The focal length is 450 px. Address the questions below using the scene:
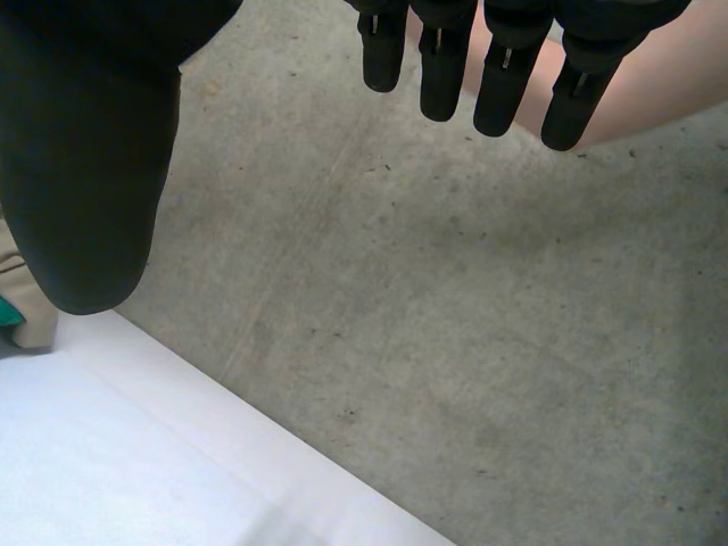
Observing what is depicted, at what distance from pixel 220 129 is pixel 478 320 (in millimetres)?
509

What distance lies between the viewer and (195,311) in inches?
28.85

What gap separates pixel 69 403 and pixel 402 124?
556 mm

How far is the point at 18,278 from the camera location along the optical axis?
0.532 m

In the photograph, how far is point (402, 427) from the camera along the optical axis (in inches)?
25.84

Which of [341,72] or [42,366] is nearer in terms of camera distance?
[42,366]

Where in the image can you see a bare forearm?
(671, 96)

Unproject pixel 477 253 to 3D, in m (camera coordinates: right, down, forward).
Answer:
(0.168, -0.023, 0.642)

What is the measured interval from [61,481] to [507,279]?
55.4 cm

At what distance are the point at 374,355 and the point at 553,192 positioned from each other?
344 millimetres

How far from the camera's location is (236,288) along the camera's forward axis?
0.719 metres

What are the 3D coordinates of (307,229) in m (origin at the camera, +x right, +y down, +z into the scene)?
(-0.081, -0.062, 0.697)

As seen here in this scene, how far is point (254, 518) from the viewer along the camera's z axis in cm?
46.4

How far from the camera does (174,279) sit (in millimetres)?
743

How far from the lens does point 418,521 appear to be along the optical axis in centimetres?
63.7

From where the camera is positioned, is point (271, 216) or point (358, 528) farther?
point (271, 216)

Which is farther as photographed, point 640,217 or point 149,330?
point 149,330

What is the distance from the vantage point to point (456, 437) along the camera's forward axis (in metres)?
0.639
